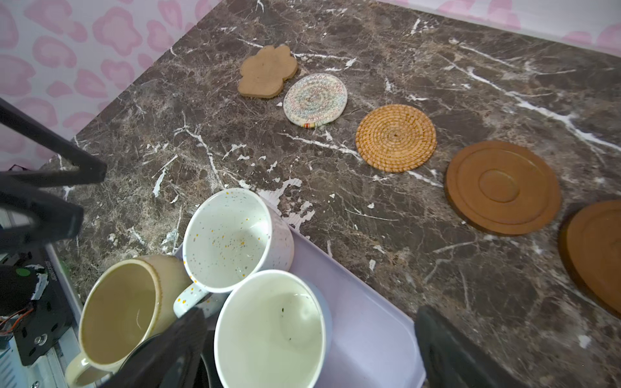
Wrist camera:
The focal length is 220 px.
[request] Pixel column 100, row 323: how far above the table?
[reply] 0.073 m
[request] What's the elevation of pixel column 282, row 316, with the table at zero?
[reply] 0.000 m
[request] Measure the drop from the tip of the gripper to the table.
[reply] 0.171 m
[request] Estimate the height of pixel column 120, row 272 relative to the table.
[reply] 0.086 m
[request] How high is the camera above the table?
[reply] 0.276 m
